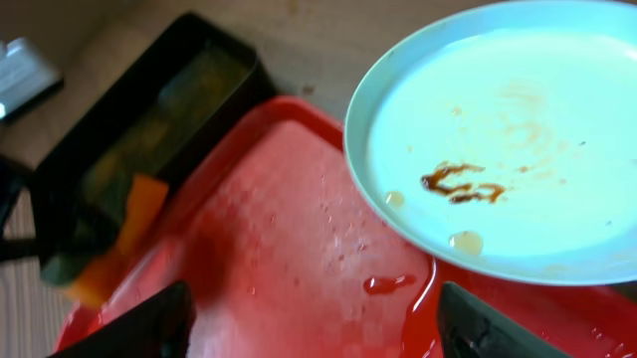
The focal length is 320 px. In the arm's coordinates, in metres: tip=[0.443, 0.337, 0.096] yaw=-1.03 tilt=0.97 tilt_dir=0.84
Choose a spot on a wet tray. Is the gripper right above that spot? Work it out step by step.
Wet tray: pixel (315, 287)
Where the gripper would land: (387, 320)
Offset right in the image: about -0.043 m
Offset up in the image: about 0.019 m
Image right, in the arm's axes = (cos(yaw), sin(yaw)) = (cos(-1.03), sin(-1.03)) = (0.515, -0.857)
Image up, in the arm's axes = (-sin(yaw), cos(yaw)) = (0.857, 0.515)
Move = offset right * image right + offset up * image up = -0.043 * (0.515, -0.857) + 0.019 * (0.857, 0.515) = (-0.006, 0.047) m
New position = tip + move = (0.443, 0.337) + (-0.006, 0.047) = (0.437, 0.384) m
Length of the move = sqrt((-0.006)^2 + 0.047^2) = 0.047 m
Lined up (within 0.02 m)? 0.047 >= 0.02, so no
